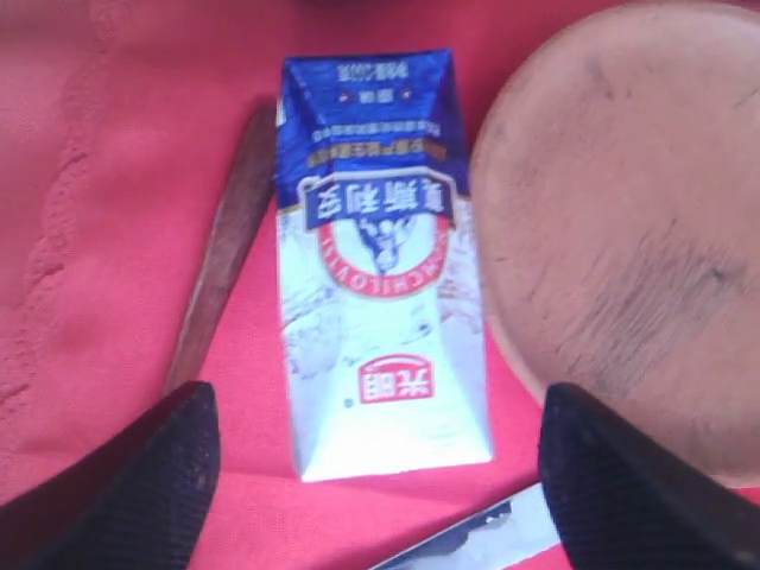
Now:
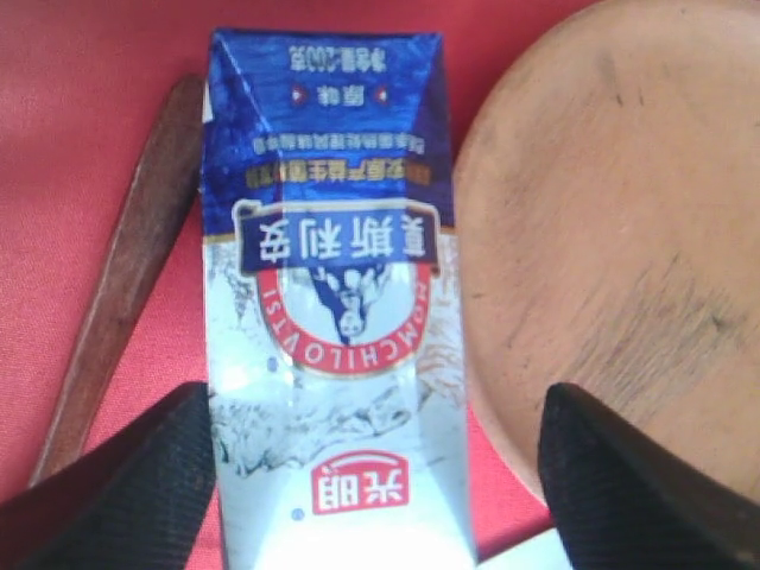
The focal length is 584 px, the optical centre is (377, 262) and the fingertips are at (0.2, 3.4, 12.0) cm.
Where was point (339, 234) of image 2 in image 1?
[376, 195]
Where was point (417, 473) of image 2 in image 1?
[439, 372]
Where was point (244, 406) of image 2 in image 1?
[308, 328]
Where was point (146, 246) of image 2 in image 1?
[237, 232]
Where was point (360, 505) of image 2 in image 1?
[395, 396]
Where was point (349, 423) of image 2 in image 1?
[385, 334]
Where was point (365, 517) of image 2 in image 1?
[399, 406]
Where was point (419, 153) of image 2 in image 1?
[436, 135]
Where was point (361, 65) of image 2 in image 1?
[390, 75]
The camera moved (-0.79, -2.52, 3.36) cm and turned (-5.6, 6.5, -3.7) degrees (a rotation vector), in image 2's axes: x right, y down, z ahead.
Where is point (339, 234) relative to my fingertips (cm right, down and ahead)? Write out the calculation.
In image 1: (376, 195)
Lens distortion: small
With the camera's turn undone = (376, 195) rotated by (5.6, -6.5, 3.7) degrees = (315, 134)
Shift in y = 134 - 234 = -100 px
Pixels from centre = 134 - 262 = -128 px
Depth = (focal length · move down - pixels from centre · move ahead) / shift = (584 · (-2.52) - (-128) · 3.36) / (-100) = (-1471.68 - (-430.08)) / (-100) = -1041.6 / (-100) = 10.4 cm
Right of the camera = (x - centre x) · depth / focal length = (339 - 377) · 10.4 / 584 = -0.7 cm
Down from the camera = (y - centre y) · depth / focal length = (234 - 262) · 10.4 / 584 = -0.5 cm
Offset = (right, down, depth) - fingertips = (-0.7, -0.5, 10.4) - (0.2, 3.4, 12.0) = (-0.9, -3.9, -1.6) cm
Would the fingertips close on that exact spot? no
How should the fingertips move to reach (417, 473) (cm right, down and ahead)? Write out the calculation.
In image 1: (439, 372)
Lens distortion: small
With the camera's turn undone = (439, 372) rotated by (5.6, -6.5, 3.7) degrees = (367, 315)
Shift in y = 315 - 473 = -158 px
Pixels from centre = 315 - 262 = 53 px
Depth = (focal length · move down - pixels from centre · move ahead) / shift = (584 · (-2.52) - 53 · 3.36) / (-158) = (-1471.68 - 178.08) / (-158) = -1649.76 / (-158) = 10.4 cm
Right of the camera = (x - centre x) · depth / focal length = (417 - 377) · 10.4 / 584 = 0.7 cm
Down from the camera = (y - centre y) · depth / focal length = (473 - 262) · 10.4 / 584 = 3.8 cm
Offset = (right, down, depth) - fingertips = (0.7, 3.8, 10.4) - (0.2, 3.4, 12.0) = (0.5, 0.4, -1.6) cm
Would the fingertips close on that exact spot? yes
